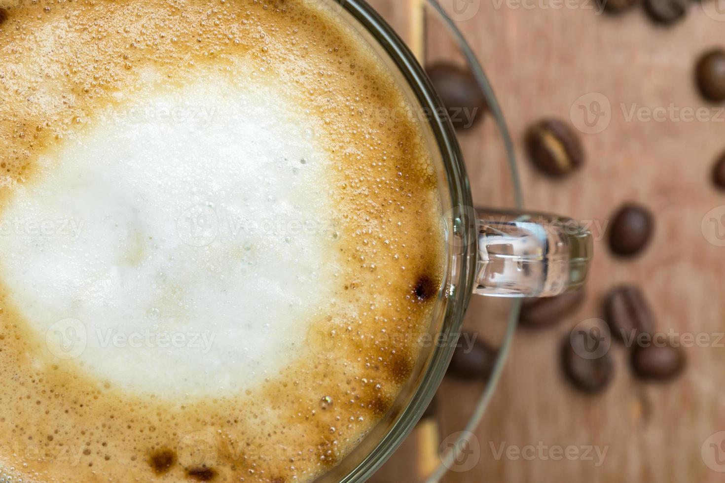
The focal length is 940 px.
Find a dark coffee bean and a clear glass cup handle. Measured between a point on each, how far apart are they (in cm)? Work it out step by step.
Dark coffee bean: at (458, 93), depth ≈ 17.5 cm
Clear glass cup handle: at (530, 254), depth ≈ 13.9 cm
Difference in the image plane ≈ 3.0 cm
Depth difference = 17.5 - 13.9 = 3.6 cm
Straight-line distance = sqrt(difference in the image plane^2 + depth difference^2) = sqrt(3.0^2 + 3.6^2) = 4.7 cm
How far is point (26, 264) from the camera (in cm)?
13.4
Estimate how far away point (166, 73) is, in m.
0.13
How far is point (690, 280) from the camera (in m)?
0.20
